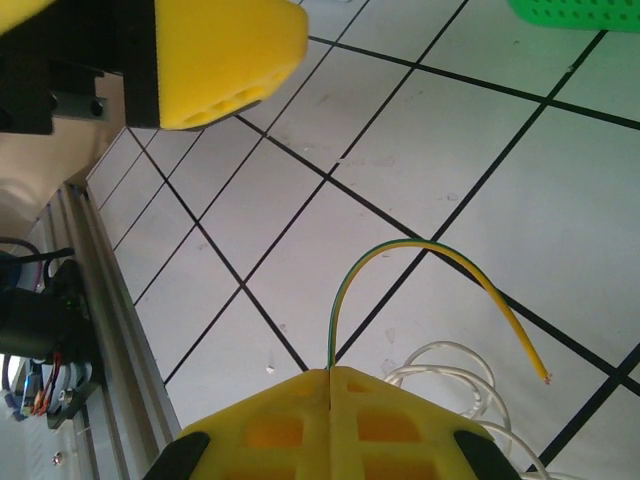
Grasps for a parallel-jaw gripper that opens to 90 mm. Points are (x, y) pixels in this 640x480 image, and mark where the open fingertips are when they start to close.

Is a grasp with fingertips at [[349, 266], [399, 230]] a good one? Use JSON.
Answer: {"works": false, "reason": "slips"}

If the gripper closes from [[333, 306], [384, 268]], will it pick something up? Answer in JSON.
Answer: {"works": true}

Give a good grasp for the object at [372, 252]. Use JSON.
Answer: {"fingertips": [[402, 213], [425, 288]]}

